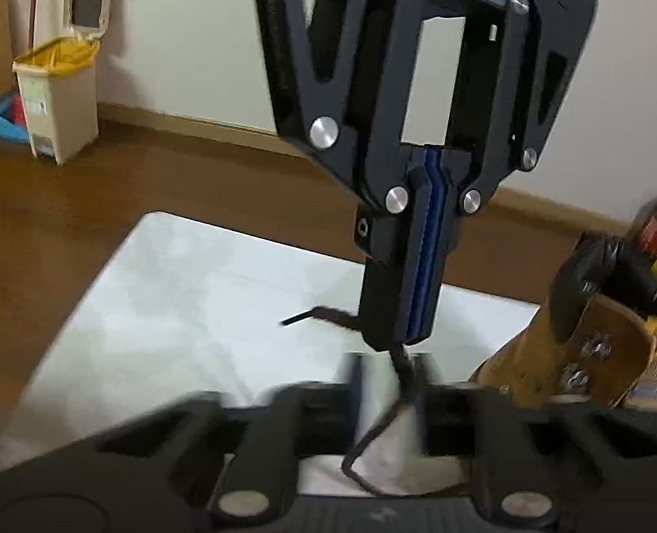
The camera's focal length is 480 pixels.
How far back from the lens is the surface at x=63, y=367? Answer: 0.337 meters.
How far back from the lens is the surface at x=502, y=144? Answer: 0.147 meters.
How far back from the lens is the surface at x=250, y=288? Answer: 0.429 meters.
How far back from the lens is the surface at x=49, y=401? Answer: 0.314 meters.
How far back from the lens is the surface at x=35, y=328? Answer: 1.139 meters.
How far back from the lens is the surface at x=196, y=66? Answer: 1.577 meters.
